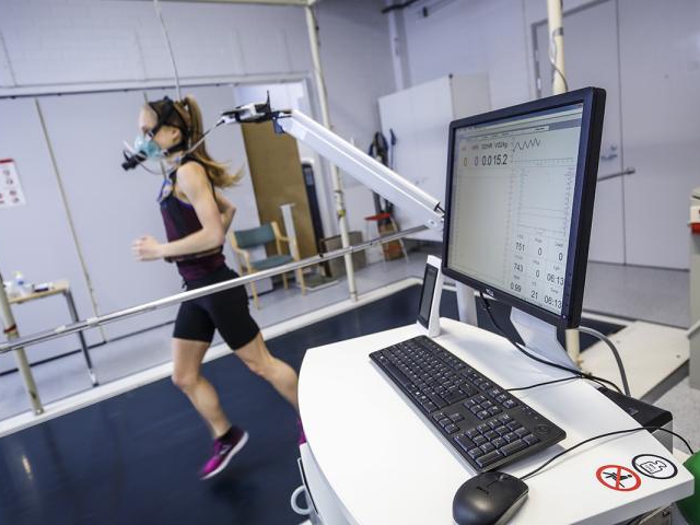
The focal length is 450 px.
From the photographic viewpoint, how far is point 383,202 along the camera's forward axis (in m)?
5.71

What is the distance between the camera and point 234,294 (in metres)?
1.87

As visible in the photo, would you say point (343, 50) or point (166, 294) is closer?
point (166, 294)

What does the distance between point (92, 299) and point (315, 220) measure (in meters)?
2.52

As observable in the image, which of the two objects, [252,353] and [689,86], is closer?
[252,353]

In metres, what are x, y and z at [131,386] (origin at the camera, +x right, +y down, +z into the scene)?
(-1.45, 0.83, 2.98)

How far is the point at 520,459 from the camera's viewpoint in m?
0.66

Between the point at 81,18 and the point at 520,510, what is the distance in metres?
4.76

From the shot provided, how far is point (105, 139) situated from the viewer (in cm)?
400

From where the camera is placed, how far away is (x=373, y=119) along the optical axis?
5750 mm

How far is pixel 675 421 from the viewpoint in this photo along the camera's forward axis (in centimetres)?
194

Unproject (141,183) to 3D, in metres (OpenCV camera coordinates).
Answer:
(-1.95, -0.74, 4.19)

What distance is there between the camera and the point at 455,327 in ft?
3.91

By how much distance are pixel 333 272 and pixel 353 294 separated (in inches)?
49.3

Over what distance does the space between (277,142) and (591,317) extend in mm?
3658

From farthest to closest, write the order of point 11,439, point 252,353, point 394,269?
point 394,269, point 11,439, point 252,353

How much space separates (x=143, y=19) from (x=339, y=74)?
86.2 inches

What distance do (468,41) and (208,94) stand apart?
9.41 ft

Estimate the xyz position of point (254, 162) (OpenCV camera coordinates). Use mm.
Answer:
(-1064, -1111, 4990)

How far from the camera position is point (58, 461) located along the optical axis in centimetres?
224

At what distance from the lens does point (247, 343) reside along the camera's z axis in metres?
1.90

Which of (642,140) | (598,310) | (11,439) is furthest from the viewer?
(642,140)

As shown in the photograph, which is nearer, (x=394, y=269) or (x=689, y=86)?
(x=689, y=86)
